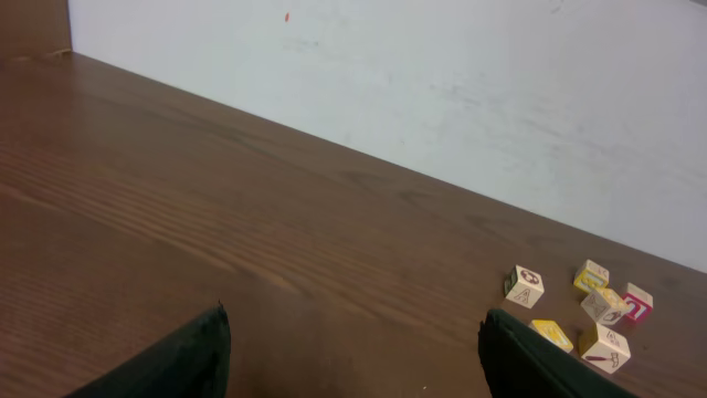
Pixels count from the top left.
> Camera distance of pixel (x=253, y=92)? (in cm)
58.5 cm.
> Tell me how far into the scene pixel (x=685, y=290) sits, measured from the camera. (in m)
0.552 m.
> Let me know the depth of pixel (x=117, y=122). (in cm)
45.9 cm.
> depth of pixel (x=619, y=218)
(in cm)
60.0 cm.
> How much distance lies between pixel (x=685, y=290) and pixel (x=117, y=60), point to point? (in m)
0.983 m.
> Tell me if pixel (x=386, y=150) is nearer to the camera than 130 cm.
Yes.
